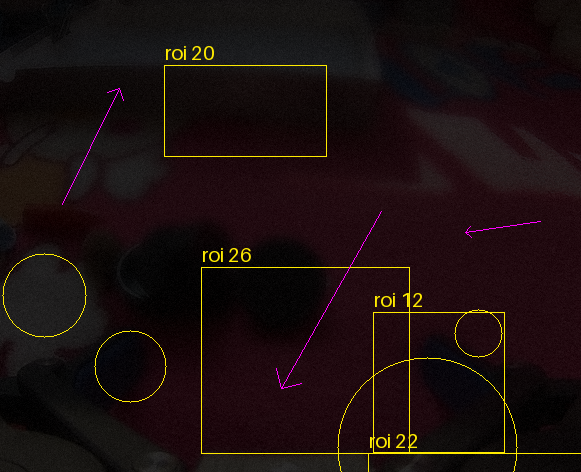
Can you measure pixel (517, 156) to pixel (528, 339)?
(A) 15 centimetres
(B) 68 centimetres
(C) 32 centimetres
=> A
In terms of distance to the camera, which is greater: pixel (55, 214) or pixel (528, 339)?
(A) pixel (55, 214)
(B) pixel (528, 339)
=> A
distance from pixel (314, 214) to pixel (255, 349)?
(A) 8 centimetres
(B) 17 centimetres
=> A
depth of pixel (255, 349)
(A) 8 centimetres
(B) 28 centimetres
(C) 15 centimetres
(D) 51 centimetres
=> C
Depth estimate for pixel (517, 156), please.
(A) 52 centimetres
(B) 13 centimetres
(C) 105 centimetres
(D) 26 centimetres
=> D
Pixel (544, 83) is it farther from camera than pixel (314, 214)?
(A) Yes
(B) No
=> A
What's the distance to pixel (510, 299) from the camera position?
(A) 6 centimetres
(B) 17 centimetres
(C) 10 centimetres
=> B
